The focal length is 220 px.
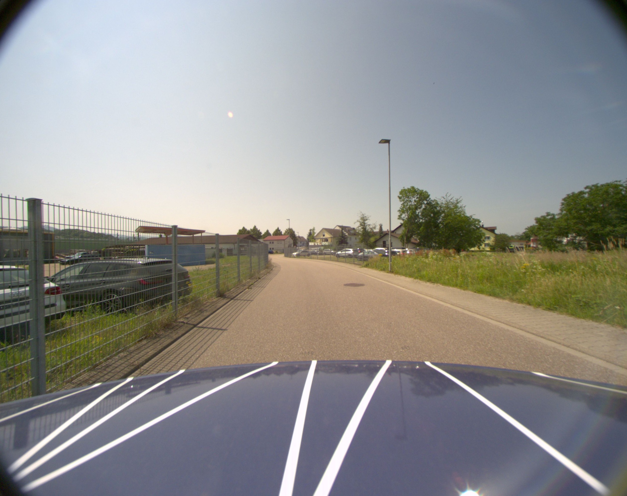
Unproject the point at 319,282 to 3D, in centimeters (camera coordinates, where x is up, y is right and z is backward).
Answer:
(-158, 26, -1103)

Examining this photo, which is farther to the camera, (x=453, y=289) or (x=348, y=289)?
(x=348, y=289)

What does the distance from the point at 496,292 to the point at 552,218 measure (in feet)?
159

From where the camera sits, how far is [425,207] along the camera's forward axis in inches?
2097

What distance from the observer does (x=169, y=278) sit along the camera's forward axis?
4.67 metres

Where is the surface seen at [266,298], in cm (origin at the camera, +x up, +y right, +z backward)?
(-167, -168, -770)

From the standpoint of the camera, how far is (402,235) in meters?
55.9

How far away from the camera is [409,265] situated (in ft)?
40.5

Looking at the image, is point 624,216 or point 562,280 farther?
point 624,216

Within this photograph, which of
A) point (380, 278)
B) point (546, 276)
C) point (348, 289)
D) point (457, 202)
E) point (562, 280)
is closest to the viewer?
point (562, 280)

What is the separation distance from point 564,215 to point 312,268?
43643mm

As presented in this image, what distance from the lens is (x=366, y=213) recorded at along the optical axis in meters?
60.6

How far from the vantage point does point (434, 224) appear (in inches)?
2009

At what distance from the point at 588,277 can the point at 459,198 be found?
175 ft

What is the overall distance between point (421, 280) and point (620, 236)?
4725 cm

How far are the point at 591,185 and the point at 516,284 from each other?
47485mm

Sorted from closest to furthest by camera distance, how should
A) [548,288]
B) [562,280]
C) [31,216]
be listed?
[31,216]
[548,288]
[562,280]

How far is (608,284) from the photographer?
15.5ft

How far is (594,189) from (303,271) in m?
48.1

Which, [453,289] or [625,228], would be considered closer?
[453,289]

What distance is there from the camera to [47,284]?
7.87 feet

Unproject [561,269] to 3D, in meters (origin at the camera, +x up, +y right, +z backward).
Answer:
(-0.53, 6.78, -6.05)

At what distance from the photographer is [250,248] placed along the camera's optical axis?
12184 millimetres
